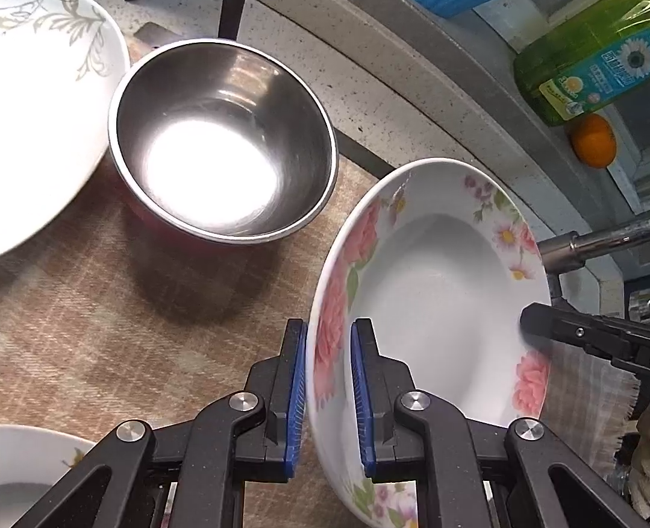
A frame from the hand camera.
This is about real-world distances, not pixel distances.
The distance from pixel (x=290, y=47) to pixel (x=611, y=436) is 67.0 centimeters.
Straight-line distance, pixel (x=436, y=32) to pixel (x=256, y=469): 35.7 centimeters.
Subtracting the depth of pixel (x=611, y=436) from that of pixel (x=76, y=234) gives -23.6 centimeters.
